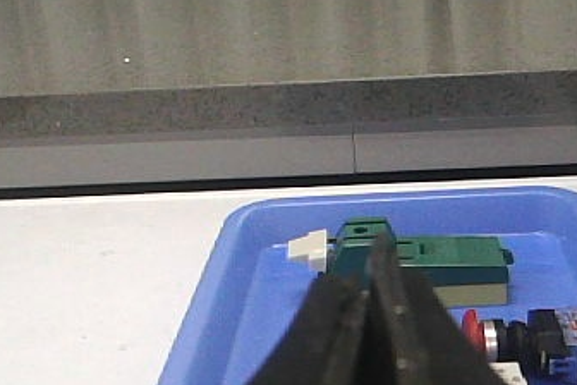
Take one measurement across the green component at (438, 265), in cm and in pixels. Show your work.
Physical size ≈ 10.9 cm
Edges: (333, 248), (508, 277)
Apparent size = √((508 − 333)² + (277 − 248)²) = 177 px
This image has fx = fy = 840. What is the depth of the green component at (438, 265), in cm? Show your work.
Distance = focal length × physical size ÷ apparent size = 840 × 10.9 ÷ 177 = 51.7 cm
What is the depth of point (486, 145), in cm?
72.9
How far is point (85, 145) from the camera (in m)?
0.74
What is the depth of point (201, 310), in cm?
49.1
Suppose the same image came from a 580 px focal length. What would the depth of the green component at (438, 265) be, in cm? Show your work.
Distance = focal length × physical size ÷ apparent size = 580 × 10.9 ÷ 177 = 35.7 cm
